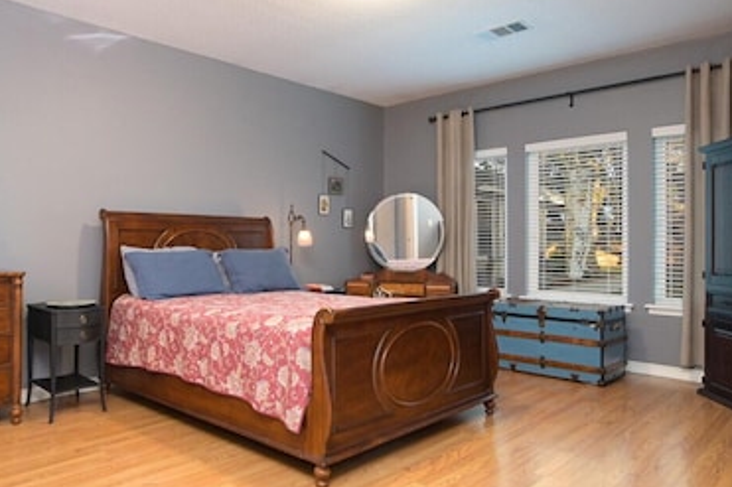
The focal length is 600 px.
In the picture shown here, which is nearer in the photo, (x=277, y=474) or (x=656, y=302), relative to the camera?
(x=277, y=474)

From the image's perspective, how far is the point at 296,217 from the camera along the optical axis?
5562 mm

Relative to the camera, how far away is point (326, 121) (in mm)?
5920

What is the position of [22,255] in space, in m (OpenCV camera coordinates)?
(-2.25, 0.08, 3.68)

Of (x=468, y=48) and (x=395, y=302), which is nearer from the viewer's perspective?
(x=395, y=302)

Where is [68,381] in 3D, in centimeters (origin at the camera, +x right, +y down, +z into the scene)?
(-195, 91, 373)

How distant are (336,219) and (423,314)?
9.62ft

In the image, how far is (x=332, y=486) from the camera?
2.69 meters

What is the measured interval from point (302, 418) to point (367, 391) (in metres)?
0.36

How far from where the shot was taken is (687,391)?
4.54 m

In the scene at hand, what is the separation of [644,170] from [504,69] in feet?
4.66

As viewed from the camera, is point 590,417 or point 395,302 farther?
point 590,417

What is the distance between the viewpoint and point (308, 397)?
270cm

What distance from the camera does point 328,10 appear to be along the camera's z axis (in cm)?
395

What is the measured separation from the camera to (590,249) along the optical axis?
5.38 m

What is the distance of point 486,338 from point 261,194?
96.3 inches

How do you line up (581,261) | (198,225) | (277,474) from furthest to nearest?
(581,261) → (198,225) → (277,474)

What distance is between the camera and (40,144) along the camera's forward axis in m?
3.77

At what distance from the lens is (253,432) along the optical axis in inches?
118

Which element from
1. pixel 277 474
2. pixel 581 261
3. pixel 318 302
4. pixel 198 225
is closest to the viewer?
pixel 277 474

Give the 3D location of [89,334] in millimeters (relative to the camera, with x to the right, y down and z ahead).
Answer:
(-1711, 562, 3533)

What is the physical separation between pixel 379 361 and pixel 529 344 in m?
2.45

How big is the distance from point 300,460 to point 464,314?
129 cm
